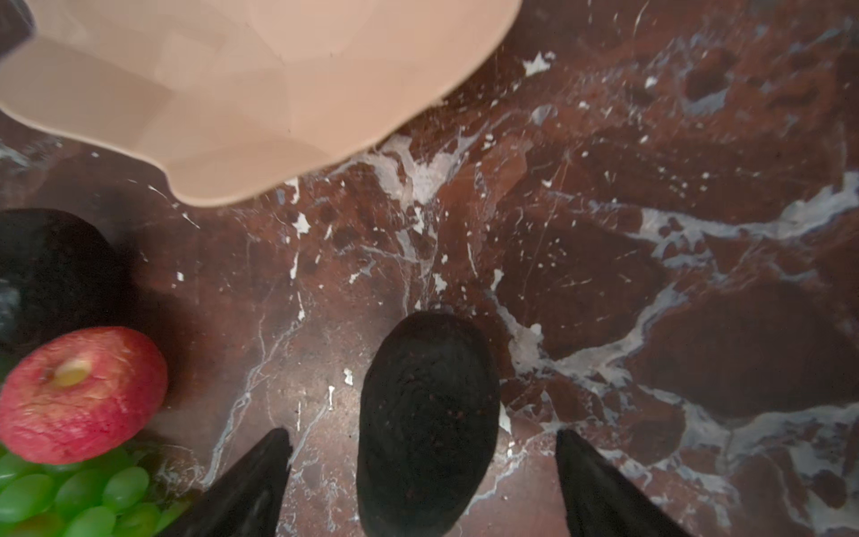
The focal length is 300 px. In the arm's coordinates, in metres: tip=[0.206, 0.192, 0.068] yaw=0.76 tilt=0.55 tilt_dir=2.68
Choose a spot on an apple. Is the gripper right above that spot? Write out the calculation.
Apple: pixel (82, 394)
Going straight down, the gripper lands at: (420, 429)
Gap right in the picture ≈ -0.155 m
Gap up in the picture ≈ 0.001 m
Picture right, in the arm's axes = (cos(yaw), sin(yaw)) = (cos(0.76), sin(0.76)) = (0.725, 0.689)
Picture up, in the arm's axes = (-sin(yaw), cos(yaw)) = (-0.689, 0.725)
Move = gap right × picture right + gap up × picture up = -0.155 × (0.725, 0.689) + 0.001 × (-0.689, 0.725) = (-0.113, -0.106) m
Target = tip + move = (0.206, 0.192) + (-0.113, -0.106) = (0.093, 0.086) m
Length of the move = √((-0.113)² + (-0.106)²) = 0.155 m
Lined up (within 0.02 m)? 0.155 ≥ 0.02, so no
